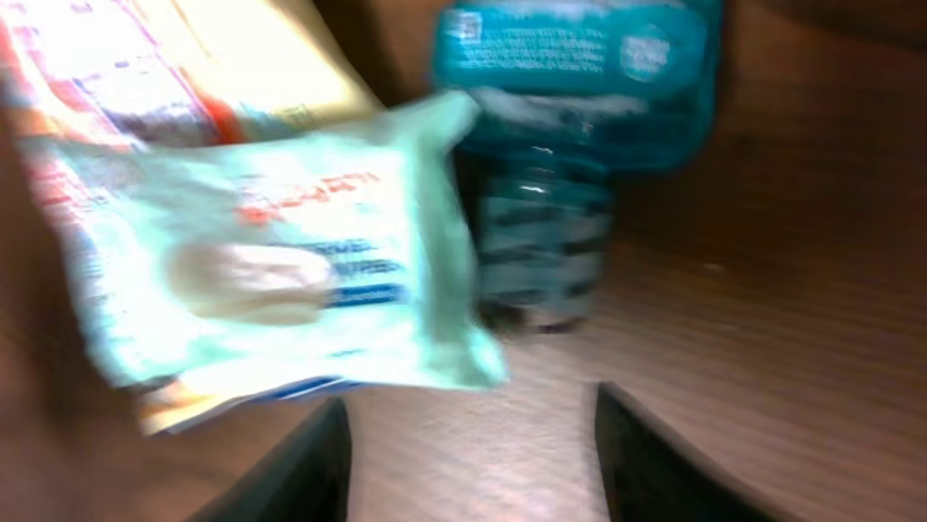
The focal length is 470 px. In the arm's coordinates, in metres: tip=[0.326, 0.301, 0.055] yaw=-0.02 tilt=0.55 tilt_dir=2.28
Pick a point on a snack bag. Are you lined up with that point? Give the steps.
Snack bag: pixel (271, 255)
Going straight down, the gripper lands at: (531, 362)
Gap right in the image ≈ -0.057 m
Gap up in the image ≈ 0.034 m
Image right, in the arm's axes = (cos(yaw), sin(yaw)) = (cos(-0.02), sin(-0.02)) = (1.000, -0.020)
Image up, in the arm's axes = (-sin(yaw), cos(yaw)) = (0.020, 1.000)
Move = gap right × image right + gap up × image up = -0.057 × (1.000, -0.020) + 0.034 × (0.020, 1.000) = (-0.056, 0.035) m
New position = tip + move = (0.326, 0.301) + (-0.056, 0.035) = (0.270, 0.336) m
Distance to move = √((-0.056)² + 0.035²) = 0.066 m
Lined up (within 0.02 m)? 0.066 ≥ 0.02, so no
